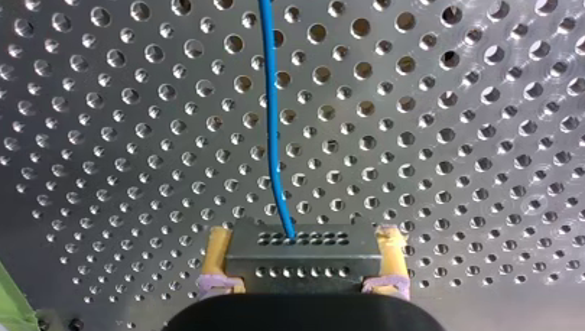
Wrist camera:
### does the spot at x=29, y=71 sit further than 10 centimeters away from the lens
yes

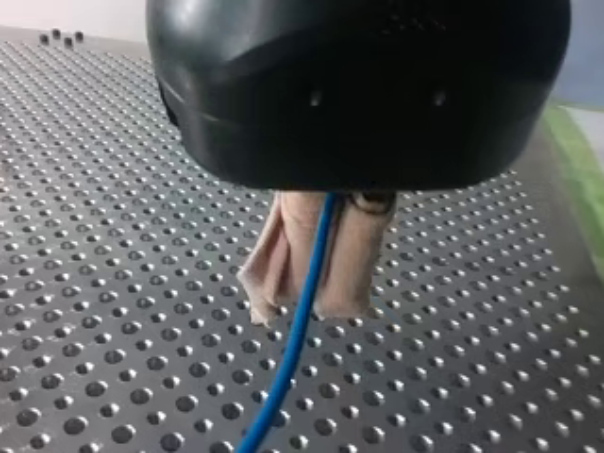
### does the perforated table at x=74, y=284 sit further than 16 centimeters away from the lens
yes

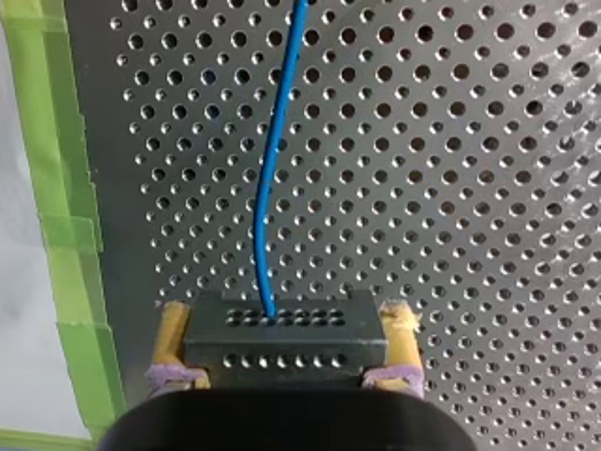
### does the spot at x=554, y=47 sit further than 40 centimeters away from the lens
no

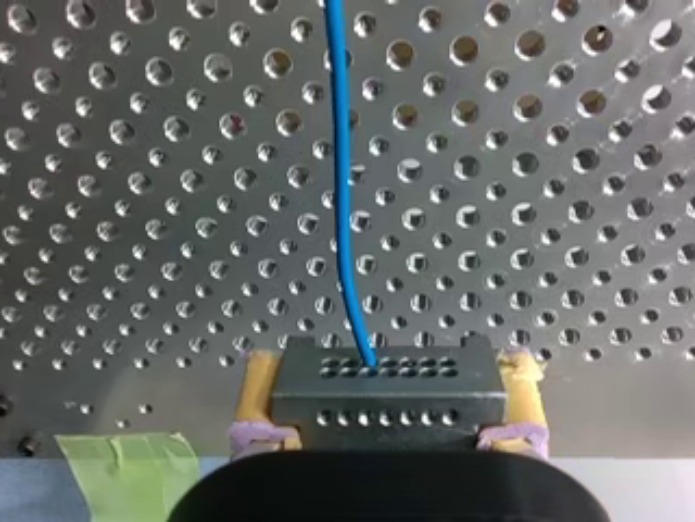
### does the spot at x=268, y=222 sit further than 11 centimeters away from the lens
yes

